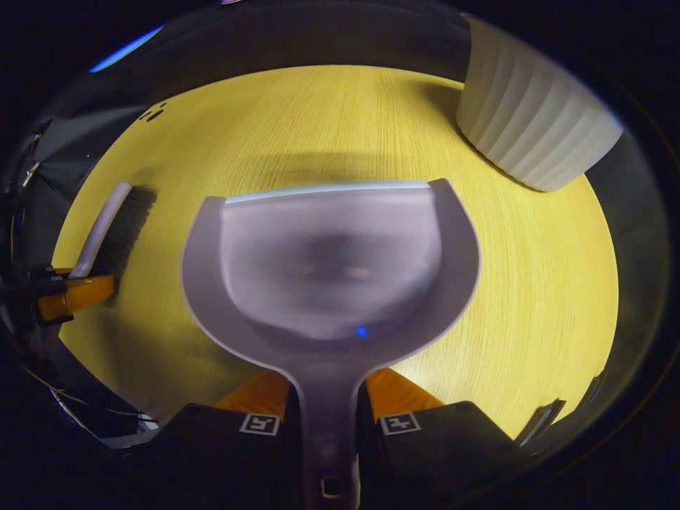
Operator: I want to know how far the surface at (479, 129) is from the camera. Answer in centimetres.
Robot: 18.2 cm
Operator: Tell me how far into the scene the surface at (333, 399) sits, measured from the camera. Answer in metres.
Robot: 0.094 m
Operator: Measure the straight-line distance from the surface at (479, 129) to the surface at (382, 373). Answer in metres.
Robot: 0.282 m
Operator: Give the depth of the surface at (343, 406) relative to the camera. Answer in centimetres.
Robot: 8.9 cm
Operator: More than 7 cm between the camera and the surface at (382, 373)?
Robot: Yes
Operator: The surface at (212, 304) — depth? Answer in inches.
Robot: 5.3 in
